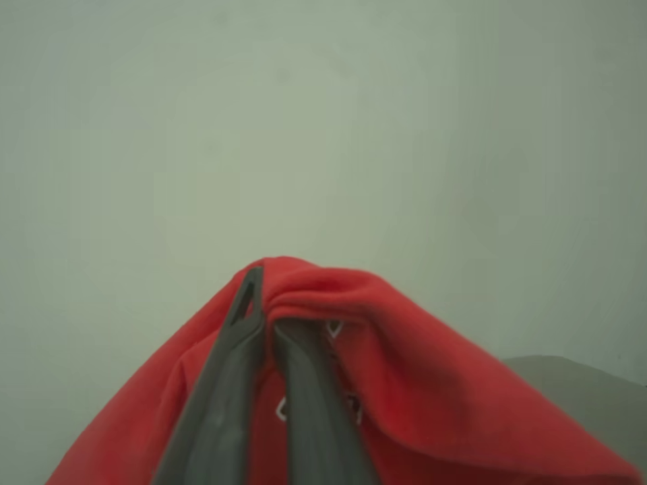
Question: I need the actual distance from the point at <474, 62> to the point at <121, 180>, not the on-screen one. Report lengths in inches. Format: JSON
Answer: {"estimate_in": 27.2}

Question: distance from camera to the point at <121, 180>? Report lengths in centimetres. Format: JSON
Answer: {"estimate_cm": 49.5}

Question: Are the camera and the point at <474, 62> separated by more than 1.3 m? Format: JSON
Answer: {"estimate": false}

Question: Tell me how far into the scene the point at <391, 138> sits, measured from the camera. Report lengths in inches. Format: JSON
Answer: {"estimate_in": 26.0}

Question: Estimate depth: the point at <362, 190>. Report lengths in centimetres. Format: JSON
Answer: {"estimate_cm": 65.4}

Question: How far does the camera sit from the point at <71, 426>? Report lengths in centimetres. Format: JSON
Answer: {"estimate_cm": 50.6}

